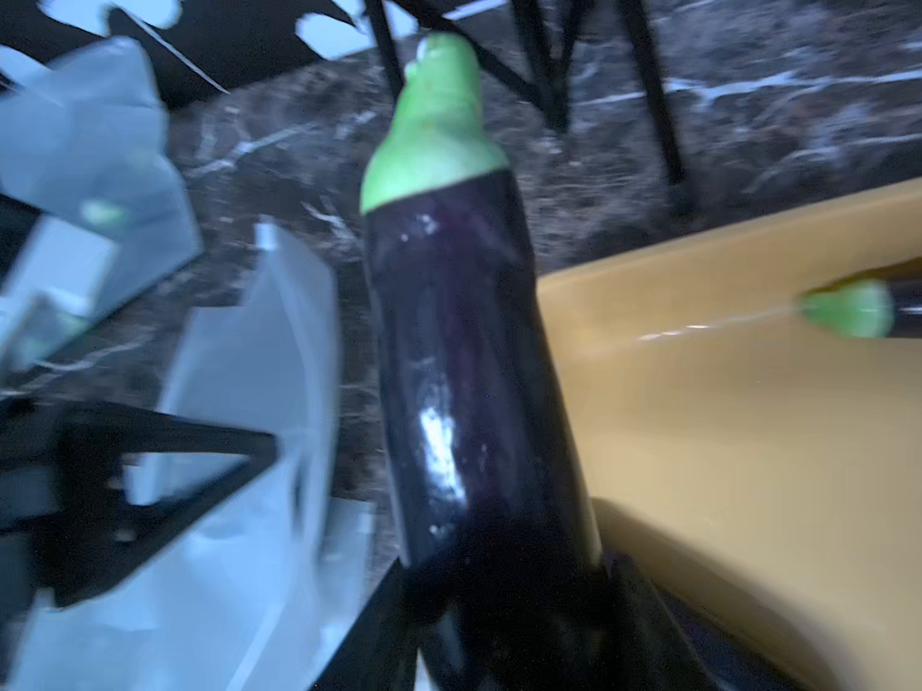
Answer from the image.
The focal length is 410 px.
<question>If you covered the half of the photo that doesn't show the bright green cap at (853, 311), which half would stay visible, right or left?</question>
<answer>right</answer>
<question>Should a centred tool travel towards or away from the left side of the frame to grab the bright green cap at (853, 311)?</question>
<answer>away from</answer>
